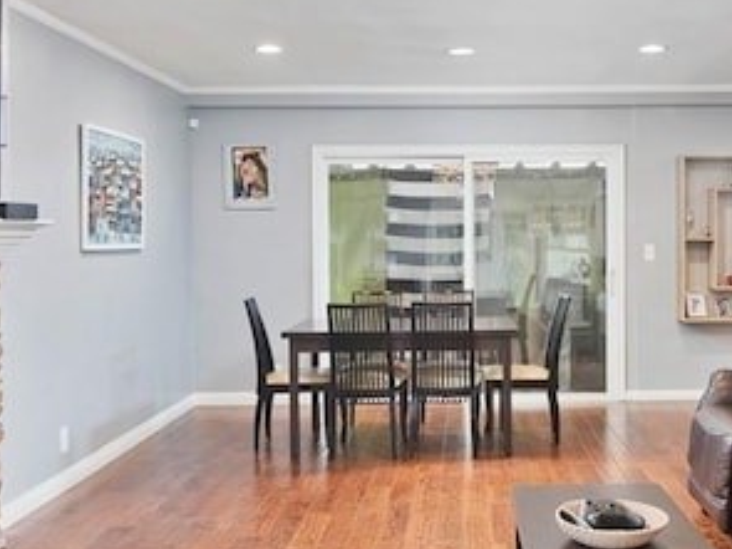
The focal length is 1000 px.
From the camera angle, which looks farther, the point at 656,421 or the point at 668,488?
the point at 656,421

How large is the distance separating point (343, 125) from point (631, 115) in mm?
2244

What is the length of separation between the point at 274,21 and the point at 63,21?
1.04m

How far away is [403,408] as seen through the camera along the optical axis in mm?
6071

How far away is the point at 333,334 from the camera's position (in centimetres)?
595

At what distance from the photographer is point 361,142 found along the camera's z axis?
8.02 m

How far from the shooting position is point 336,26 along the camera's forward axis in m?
5.56

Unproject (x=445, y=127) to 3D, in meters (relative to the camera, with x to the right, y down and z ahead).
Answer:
(0.63, -1.14, 7.94)

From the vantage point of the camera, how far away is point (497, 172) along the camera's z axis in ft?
26.1

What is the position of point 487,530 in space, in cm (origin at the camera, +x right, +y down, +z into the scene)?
(53, 112, 433)

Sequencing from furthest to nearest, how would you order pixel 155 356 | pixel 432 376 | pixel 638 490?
pixel 155 356 → pixel 432 376 → pixel 638 490

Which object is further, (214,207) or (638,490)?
(214,207)

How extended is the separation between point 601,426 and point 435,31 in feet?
9.56

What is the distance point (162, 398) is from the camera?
24.0 ft

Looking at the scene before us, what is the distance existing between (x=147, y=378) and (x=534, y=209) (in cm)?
318

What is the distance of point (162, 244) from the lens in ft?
24.3

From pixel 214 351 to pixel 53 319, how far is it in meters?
2.84

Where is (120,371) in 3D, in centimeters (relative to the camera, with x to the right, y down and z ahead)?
(-146, 60, 642)

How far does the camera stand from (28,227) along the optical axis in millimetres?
4290

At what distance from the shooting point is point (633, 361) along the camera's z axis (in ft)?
25.3

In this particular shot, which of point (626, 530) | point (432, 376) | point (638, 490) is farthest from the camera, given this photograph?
point (432, 376)

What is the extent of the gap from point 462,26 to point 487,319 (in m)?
2.13

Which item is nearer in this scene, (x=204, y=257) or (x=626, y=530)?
(x=626, y=530)
